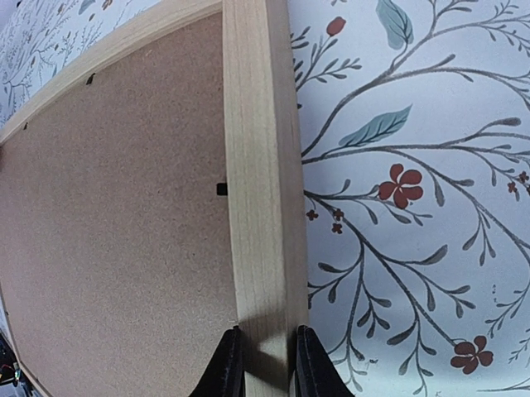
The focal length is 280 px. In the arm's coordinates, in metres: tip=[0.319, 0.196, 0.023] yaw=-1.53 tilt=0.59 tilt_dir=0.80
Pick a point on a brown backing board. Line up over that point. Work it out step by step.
Brown backing board: pixel (117, 266)
Spot straight below the gripper: (270, 341)
Gap right in the image ≈ -0.093 m
Gap up in the image ≈ 0.015 m
Image right, in the arm's axes = (cos(yaw), sin(yaw)) = (cos(-1.53), sin(-1.53)) = (0.041, -0.999)
Image up, in the arm's axes = (-sin(yaw), cos(yaw)) = (0.999, 0.041)
Move = gap right × image right + gap up × image up = -0.093 × (0.041, -0.999) + 0.015 × (0.999, 0.041) = (0.011, 0.094) m
Target = tip + move = (0.319, 0.196) + (0.011, 0.094) = (0.330, 0.290) m
Distance to move = √(0.011² + 0.094²) = 0.095 m
Lined up to begin with (within 0.02 m)? 0.095 ≥ 0.02, so no
